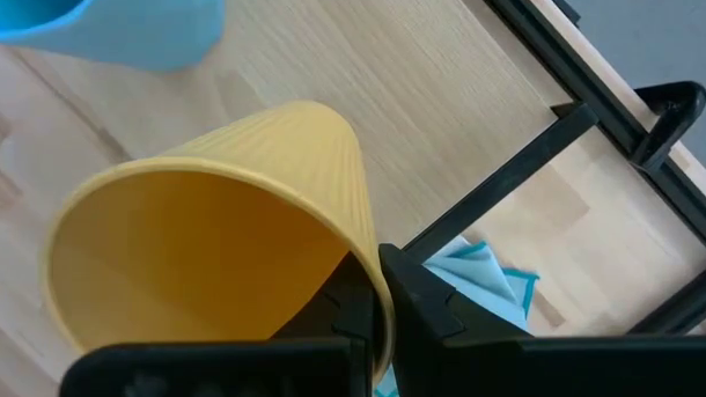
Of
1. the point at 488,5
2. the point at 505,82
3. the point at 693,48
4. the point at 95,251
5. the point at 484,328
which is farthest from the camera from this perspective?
the point at 693,48

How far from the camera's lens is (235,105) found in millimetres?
212

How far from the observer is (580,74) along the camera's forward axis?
333 mm

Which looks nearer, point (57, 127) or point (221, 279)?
point (221, 279)

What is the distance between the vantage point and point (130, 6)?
0.421ft

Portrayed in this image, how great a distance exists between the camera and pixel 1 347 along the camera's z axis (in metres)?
0.40

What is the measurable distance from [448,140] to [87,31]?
0.17m

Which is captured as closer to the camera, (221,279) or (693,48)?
(221,279)

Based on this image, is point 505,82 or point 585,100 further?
point 585,100

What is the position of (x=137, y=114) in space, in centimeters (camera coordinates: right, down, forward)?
(-12.5, -4.9, 21.5)

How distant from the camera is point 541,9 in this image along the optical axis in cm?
32.3

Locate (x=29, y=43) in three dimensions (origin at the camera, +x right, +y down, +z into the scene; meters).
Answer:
(-0.108, -0.052, 0.122)

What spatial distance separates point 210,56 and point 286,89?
4.7cm

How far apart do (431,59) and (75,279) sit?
0.18 meters

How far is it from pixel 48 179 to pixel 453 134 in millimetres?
404

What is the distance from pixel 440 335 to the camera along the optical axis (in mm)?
61

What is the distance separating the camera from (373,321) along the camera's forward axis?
0.220 feet

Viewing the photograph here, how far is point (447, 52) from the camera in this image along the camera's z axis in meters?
0.20

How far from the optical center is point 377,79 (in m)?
0.21

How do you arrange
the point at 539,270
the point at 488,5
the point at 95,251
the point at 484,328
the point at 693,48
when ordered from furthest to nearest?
the point at 693,48
the point at 539,270
the point at 488,5
the point at 95,251
the point at 484,328

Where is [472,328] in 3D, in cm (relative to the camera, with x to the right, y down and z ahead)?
(2.0, 2.1, 6.2)

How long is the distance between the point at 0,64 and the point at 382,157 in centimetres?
41.1

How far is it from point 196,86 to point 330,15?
3.35 inches
